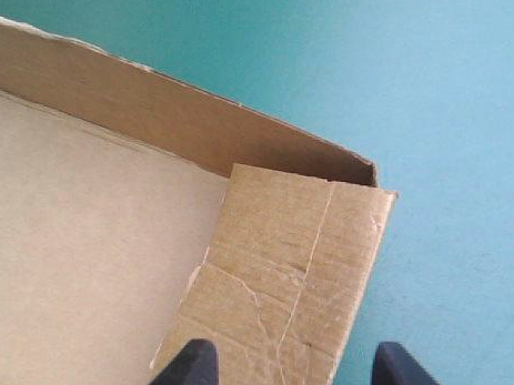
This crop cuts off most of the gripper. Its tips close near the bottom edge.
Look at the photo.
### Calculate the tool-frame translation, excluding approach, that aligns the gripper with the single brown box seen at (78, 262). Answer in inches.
It's 5.1 in left and 2.4 in down.

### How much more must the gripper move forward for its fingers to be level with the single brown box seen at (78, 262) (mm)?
About 207 mm, forward only.

